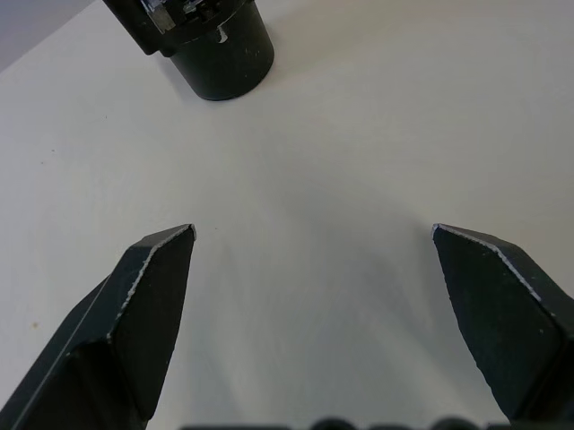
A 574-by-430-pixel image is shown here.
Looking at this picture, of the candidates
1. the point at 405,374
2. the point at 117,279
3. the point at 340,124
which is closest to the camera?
the point at 117,279

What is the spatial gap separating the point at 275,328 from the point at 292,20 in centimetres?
15.8

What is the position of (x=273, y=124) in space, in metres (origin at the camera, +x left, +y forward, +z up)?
(0.007, 0.164, 0.039)

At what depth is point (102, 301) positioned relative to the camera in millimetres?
63

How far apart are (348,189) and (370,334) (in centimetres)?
5.2

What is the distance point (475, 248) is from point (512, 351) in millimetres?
22

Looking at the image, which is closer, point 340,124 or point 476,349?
point 476,349

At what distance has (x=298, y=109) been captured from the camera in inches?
6.40

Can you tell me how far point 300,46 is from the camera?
181 mm

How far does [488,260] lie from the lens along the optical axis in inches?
2.99

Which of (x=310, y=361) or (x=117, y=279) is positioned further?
(x=310, y=361)

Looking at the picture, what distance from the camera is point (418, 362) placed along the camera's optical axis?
0.10m

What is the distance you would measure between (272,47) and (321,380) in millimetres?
154

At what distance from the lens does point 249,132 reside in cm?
16.7

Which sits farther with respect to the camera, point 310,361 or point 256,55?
point 256,55

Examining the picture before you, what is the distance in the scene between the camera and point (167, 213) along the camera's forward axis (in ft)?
0.53

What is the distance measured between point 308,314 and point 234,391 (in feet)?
0.11

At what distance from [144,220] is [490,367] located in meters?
0.14

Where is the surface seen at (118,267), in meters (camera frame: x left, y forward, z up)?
(0.033, 0.070, -0.011)

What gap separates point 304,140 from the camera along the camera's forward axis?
0.501 ft

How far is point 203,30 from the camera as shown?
14.8 centimetres

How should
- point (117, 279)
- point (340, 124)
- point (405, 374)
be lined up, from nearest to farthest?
point (117, 279)
point (405, 374)
point (340, 124)

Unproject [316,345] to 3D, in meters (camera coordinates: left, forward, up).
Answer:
(-0.009, 0.113, -0.043)
